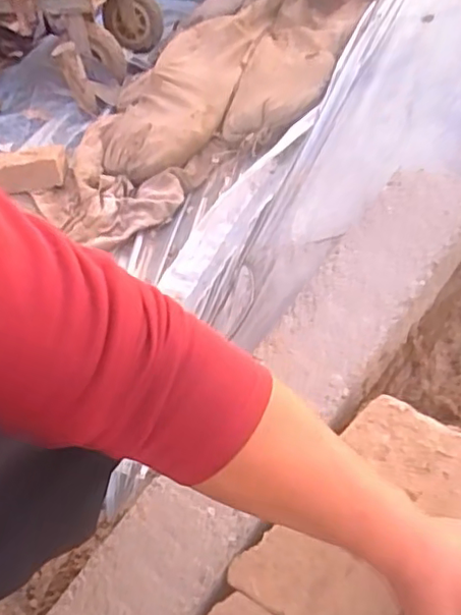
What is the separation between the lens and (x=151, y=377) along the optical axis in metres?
0.306

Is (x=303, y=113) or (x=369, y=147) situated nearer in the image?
(x=369, y=147)

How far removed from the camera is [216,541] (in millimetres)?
558

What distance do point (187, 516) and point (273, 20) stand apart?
121.6cm

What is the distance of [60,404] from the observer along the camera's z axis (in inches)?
10.52

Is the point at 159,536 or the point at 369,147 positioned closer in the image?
the point at 159,536

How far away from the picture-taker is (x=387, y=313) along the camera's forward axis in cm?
64.4

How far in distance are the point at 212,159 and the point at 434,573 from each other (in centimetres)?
88.3

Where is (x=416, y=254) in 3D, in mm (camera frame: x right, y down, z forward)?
(202, -56, 681)

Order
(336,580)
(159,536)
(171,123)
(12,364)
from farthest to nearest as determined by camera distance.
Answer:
(171,123)
(159,536)
(336,580)
(12,364)

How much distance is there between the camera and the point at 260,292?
82.9 centimetres

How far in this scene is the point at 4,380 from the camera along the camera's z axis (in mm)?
247

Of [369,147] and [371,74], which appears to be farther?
[371,74]

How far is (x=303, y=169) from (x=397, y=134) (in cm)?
14.4

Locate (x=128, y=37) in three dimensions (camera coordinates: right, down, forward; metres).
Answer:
(-0.274, -0.715, 1.701)

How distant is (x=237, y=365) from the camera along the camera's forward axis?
0.337m

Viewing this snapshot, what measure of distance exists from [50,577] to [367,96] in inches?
33.49

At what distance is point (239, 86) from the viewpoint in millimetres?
1203

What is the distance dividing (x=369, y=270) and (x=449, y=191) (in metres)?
0.136

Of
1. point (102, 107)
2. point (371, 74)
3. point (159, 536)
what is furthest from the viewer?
point (102, 107)

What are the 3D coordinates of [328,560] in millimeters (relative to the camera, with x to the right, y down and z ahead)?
(87, 224, 527)

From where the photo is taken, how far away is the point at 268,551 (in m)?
0.547

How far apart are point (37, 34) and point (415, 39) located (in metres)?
1.210
